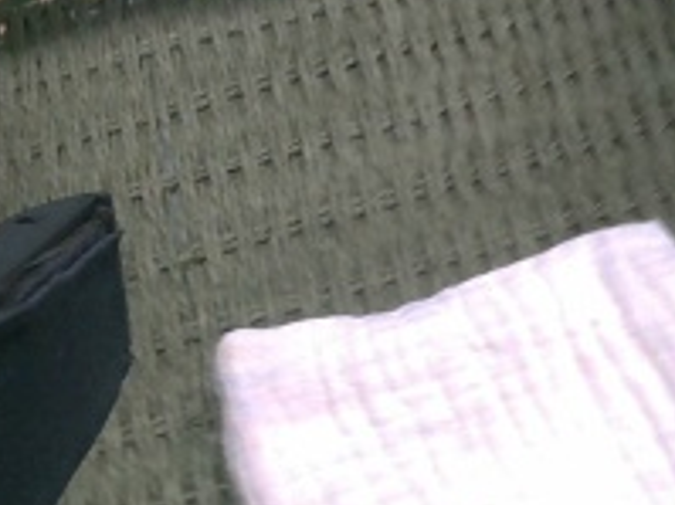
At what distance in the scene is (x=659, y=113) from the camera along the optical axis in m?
0.238

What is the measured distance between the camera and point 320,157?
0.242 metres

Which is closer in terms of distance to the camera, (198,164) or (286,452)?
(286,452)

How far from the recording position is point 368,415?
185 mm

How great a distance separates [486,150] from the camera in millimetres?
238

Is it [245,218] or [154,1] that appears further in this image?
[154,1]

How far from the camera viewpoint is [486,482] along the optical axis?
178mm

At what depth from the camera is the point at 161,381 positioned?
0.709ft

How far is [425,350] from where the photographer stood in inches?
7.43

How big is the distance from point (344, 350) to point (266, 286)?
0.045m

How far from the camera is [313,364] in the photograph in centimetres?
18.9

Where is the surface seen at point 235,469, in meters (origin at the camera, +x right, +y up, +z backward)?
(-0.025, -0.054, -0.184)

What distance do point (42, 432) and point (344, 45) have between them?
0.205m

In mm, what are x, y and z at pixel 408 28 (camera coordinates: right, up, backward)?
(26, 80, -260)

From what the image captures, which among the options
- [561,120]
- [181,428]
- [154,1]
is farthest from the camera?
[154,1]

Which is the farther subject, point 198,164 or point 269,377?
point 198,164

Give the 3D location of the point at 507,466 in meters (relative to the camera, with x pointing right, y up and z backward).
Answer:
(0.042, -0.053, -0.179)

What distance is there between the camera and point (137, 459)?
0.208 metres

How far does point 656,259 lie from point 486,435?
2.50 inches

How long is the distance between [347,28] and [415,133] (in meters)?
0.050

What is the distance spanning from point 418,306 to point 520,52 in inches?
4.33

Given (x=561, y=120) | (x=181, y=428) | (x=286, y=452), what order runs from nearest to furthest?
(x=286, y=452), (x=181, y=428), (x=561, y=120)

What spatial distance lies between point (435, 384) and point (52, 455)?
4.69 inches
